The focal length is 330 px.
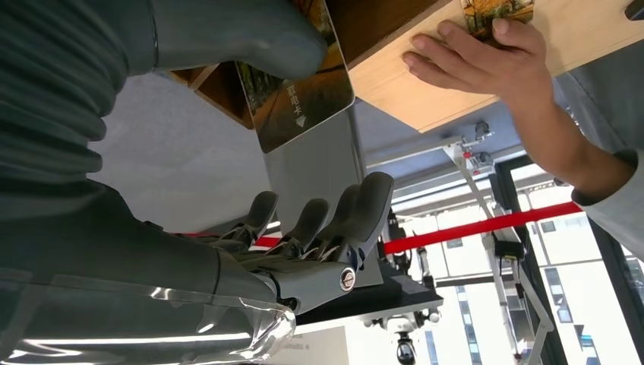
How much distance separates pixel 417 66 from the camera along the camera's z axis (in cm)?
34.9

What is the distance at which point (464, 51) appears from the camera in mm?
313

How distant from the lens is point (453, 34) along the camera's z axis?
1.013ft

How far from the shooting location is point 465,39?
308mm

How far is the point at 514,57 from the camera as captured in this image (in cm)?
31.3

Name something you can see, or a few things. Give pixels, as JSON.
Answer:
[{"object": "card", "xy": [300, 94]}]

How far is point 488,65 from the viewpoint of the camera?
0.315m

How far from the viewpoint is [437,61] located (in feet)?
1.100

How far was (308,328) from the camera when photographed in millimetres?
645
